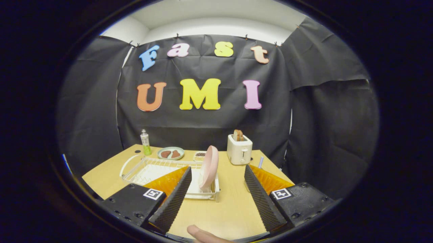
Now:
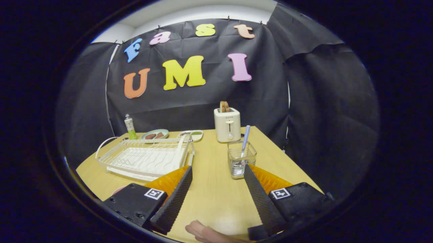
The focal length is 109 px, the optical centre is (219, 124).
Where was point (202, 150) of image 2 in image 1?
[220, 171]
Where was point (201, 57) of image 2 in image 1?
[219, 81]
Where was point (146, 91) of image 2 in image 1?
[161, 107]
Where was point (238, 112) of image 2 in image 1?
[251, 142]
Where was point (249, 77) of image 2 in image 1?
[259, 106]
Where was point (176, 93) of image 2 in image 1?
[191, 113]
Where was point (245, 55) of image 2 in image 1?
[258, 83]
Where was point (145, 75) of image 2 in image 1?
[161, 90]
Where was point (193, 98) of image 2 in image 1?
[207, 121]
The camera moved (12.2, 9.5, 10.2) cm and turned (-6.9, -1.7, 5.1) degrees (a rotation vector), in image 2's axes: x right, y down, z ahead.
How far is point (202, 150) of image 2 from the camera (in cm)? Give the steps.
Same point in image 1: (220, 171)
Lens distortion: too large to triangulate
Estimated depth: about 48.8 cm
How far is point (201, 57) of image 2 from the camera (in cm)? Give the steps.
Same point in image 1: (219, 81)
Lens distortion: too large to triangulate
Estimated depth: about 70.8 cm
